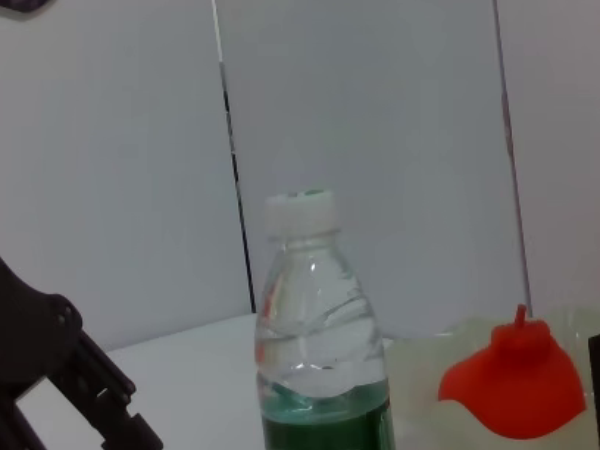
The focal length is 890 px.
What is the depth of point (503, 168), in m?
0.693
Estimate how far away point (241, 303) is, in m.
1.005
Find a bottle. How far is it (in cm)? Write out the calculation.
Location: (321, 371)
Endpoints: (255, 357), (380, 343)
Apparent size = sqrt((380 - 255)^2 + (357 - 343)^2) = 126 px
Actual size: about 5.8 cm
Depth = focal length * actual size / apparent size = 890 * 5.8 / 126 = 41.0 cm
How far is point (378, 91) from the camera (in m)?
0.799
